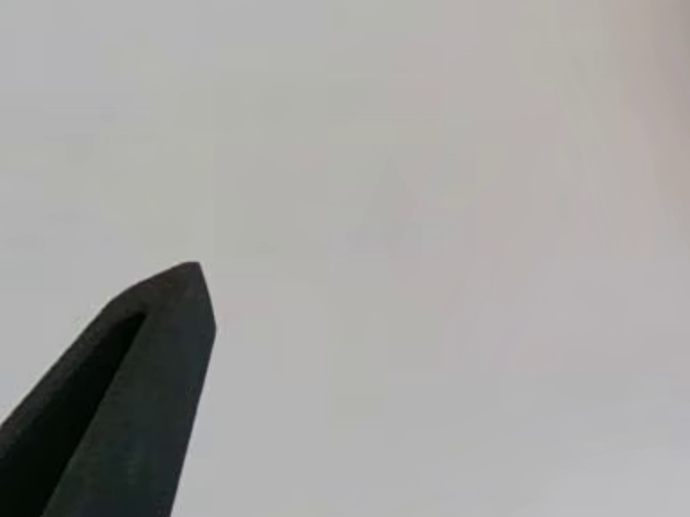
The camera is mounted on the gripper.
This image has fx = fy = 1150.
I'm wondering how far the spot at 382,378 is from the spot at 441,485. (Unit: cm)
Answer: 4.4 cm
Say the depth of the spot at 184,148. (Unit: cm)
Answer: 45.3 cm
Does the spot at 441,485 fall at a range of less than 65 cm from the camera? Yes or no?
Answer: yes
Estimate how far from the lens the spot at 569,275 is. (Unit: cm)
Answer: 40.3 cm
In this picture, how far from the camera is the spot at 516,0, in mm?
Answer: 489 mm
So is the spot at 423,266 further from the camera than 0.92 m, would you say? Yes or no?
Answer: no
